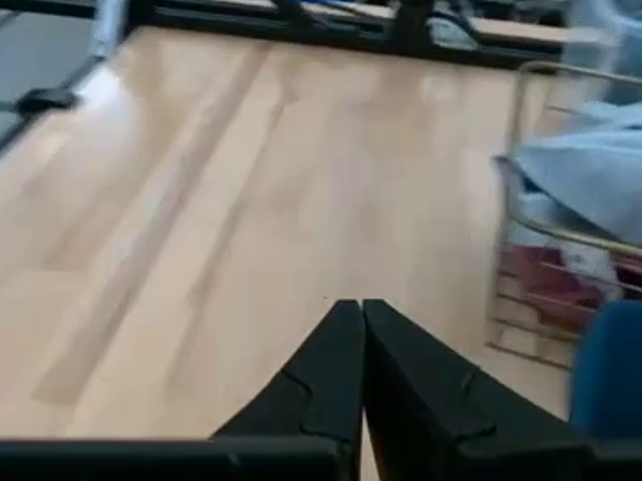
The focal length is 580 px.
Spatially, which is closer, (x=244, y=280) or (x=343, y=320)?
(x=343, y=320)

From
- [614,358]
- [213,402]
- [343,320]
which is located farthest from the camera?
[213,402]

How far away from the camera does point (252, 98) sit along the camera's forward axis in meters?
0.630

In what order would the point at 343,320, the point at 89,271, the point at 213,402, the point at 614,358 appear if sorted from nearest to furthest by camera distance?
the point at 343,320
the point at 614,358
the point at 213,402
the point at 89,271

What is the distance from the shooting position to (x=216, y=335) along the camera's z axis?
36.7cm

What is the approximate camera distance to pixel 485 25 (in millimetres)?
823

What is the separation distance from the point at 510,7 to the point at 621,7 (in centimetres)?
179.7

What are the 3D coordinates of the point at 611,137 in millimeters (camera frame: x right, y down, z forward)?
(179, -64, 354)

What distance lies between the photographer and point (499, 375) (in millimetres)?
359

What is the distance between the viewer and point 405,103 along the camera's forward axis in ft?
2.108

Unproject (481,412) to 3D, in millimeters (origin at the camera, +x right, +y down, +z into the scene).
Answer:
(18, 19, 64)

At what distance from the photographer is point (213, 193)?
48.6 cm

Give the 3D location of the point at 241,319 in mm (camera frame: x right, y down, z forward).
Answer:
(-53, 52, 379)

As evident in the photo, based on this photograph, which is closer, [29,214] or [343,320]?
[343,320]

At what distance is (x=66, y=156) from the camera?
514 mm

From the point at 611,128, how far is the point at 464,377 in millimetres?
365

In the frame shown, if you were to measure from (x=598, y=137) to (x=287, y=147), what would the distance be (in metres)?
0.284

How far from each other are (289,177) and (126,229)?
0.490 feet

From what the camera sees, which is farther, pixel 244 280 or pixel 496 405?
pixel 244 280

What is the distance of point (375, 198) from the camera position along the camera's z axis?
49.6 centimetres

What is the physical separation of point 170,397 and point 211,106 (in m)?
0.363

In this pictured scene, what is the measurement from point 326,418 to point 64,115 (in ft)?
1.939

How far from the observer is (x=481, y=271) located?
1.419ft
